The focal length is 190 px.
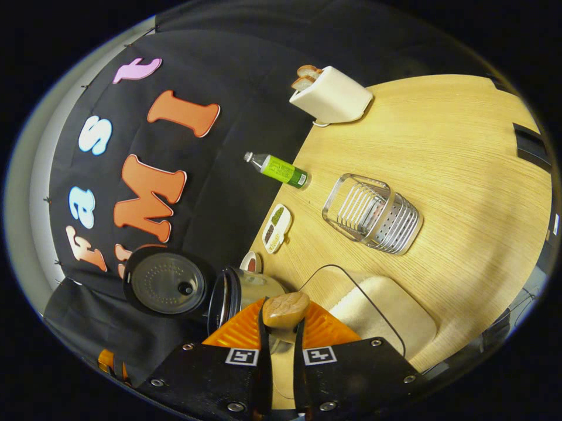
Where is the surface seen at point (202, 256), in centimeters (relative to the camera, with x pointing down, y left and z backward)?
(26.2, 39.3, -84.9)

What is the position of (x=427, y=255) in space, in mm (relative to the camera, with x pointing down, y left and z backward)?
(66, -195, -185)

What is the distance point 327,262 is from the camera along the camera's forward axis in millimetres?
377

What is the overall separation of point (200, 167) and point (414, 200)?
2.406ft

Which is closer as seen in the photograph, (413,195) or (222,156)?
(413,195)

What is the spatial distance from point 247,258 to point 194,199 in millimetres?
377

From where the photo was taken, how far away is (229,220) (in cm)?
82.2

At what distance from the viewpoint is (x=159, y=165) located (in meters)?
0.639

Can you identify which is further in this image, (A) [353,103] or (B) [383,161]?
(A) [353,103]

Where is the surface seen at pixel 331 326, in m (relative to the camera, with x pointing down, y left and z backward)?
(0.080, -0.031, -0.090)

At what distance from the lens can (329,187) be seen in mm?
483

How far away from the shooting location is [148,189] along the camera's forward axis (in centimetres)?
65.3

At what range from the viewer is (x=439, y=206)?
0.623 feet

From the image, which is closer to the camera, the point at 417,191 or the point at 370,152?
the point at 417,191

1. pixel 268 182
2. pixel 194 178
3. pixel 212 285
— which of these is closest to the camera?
pixel 212 285

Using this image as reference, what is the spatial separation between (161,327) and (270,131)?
54.84 inches

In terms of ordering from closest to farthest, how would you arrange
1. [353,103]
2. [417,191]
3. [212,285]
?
1. [417,191]
2. [353,103]
3. [212,285]

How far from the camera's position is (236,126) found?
2.227ft

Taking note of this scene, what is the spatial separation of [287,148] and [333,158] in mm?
320

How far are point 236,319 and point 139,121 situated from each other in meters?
0.884

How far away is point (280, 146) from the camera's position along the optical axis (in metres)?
0.762

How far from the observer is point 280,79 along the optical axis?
0.627 meters

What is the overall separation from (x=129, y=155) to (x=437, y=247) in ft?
3.263
